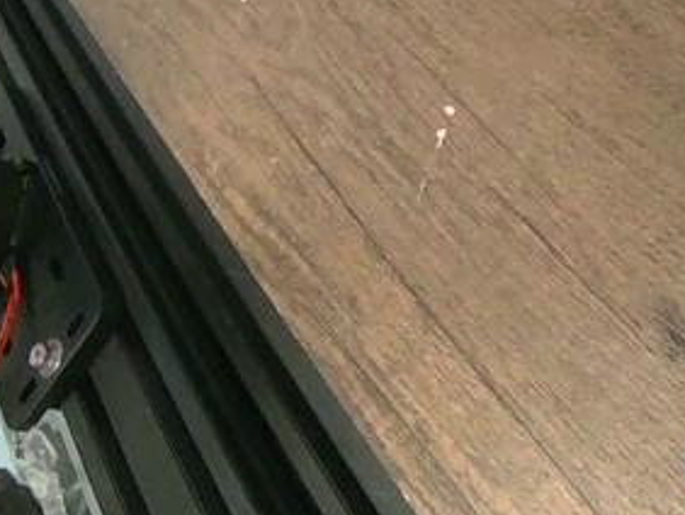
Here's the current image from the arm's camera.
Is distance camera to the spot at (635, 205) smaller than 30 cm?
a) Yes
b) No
a
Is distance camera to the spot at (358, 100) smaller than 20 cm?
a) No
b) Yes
a
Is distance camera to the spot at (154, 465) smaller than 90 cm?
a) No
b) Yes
b
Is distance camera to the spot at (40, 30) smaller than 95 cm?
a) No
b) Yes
b
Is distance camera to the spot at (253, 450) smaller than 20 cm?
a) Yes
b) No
b
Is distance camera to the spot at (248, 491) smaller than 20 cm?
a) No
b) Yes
a
